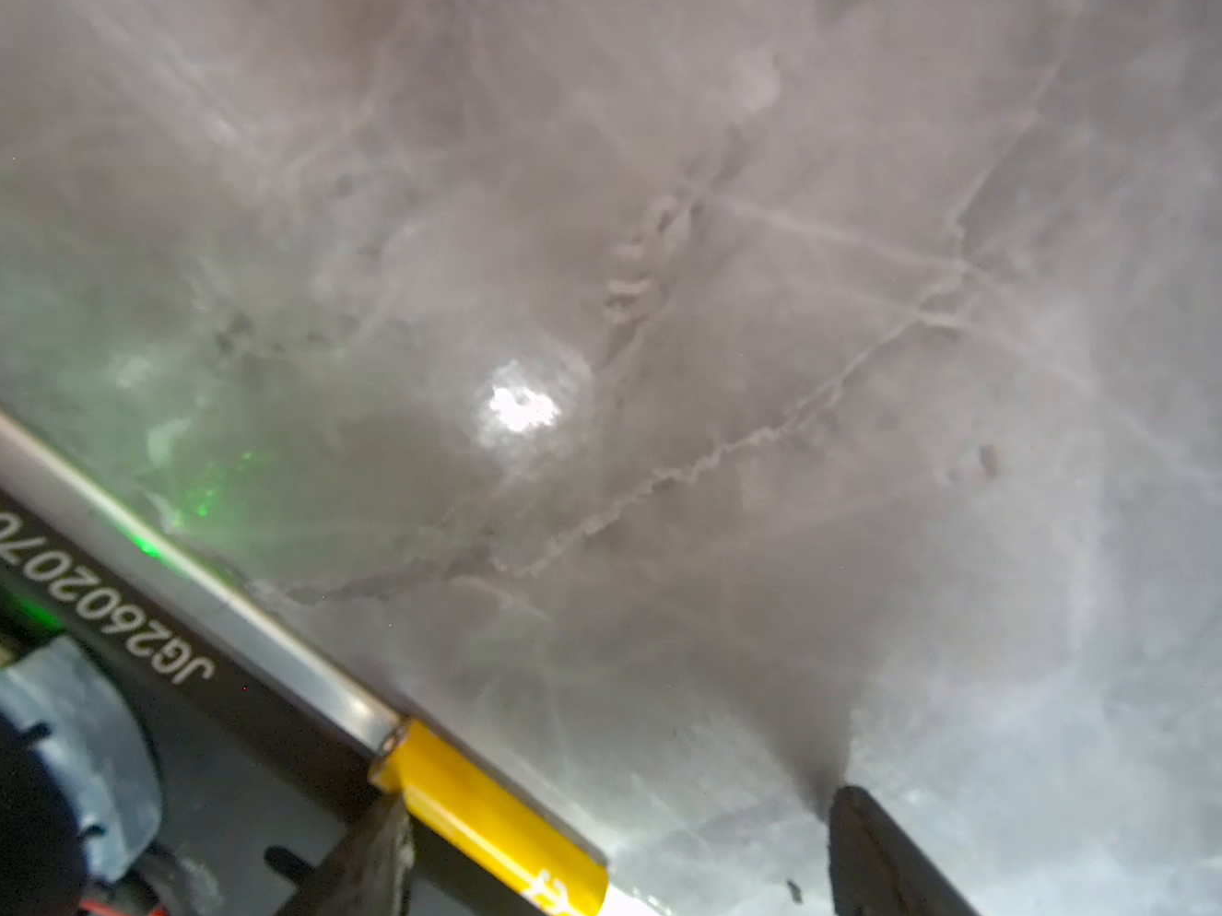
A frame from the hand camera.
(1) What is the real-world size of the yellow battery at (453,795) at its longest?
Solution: About 4 cm.
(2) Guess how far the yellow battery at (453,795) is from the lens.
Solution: About 10 cm.
